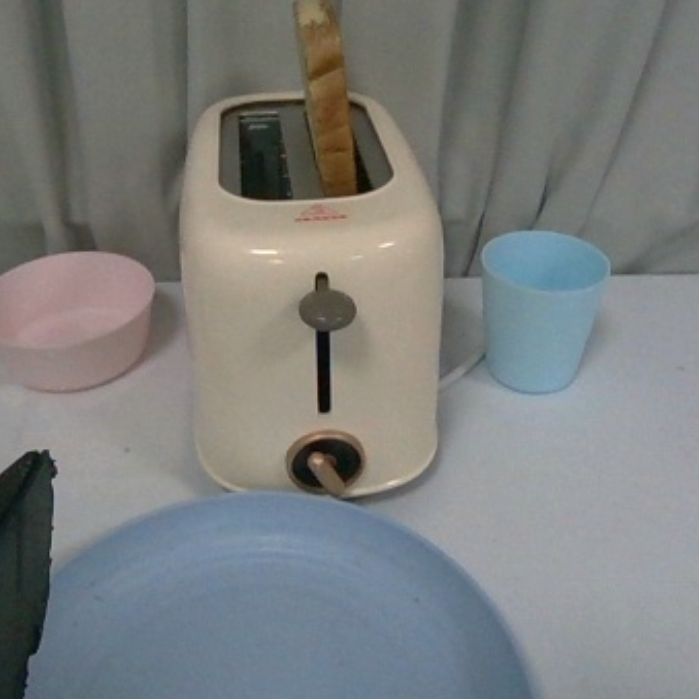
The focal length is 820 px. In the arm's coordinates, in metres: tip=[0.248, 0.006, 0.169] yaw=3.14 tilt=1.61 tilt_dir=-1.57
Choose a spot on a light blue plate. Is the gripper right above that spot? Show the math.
Light blue plate: pixel (267, 644)
Going straight down, the gripper lands: below the image
Gap right in the image ≈ -0.026 m
Gap up in the image ≈ 0.170 m
Image right, in the arm's axes = (cos(yaw), sin(yaw)) = (cos(3.14), sin(3.14)) = (-1.000, 0.002)
Image up, in the arm's axes = (-sin(yaw), cos(yaw)) = (-0.002, -1.000)
Move = gap right * image right + gap up * image up = -0.026 * (-1.000, 0.002) + 0.170 * (-0.002, -1.000) = (0.026, -0.170) m
New position = tip + move = (0.248, 0.006) + (0.026, -0.170) = (0.274, -0.164) m
Distance to move = sqrt(0.026^2 + (-0.170)^2) = 0.172 m
Lined up (within 0.02 m)? 0.172 >= 0.02, so no
